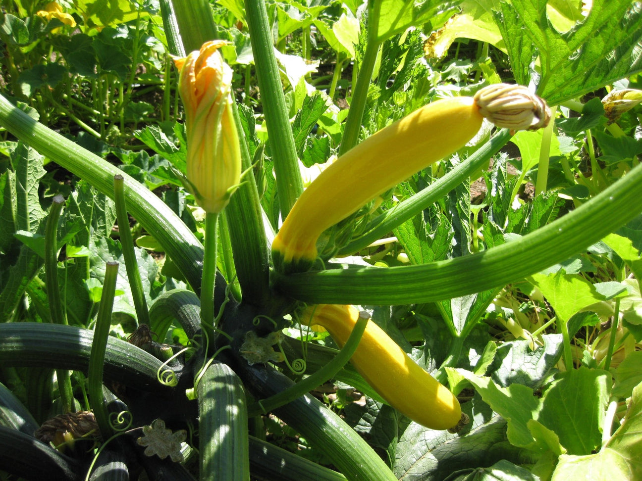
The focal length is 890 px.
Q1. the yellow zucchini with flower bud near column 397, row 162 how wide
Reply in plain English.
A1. The yellow zucchini with flower bud near column 397, row 162: about 3.7 cm.

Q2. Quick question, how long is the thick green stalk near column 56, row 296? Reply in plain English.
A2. About 16.3 cm.

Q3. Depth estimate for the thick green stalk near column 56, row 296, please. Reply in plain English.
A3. 68.3 cm, roughly.

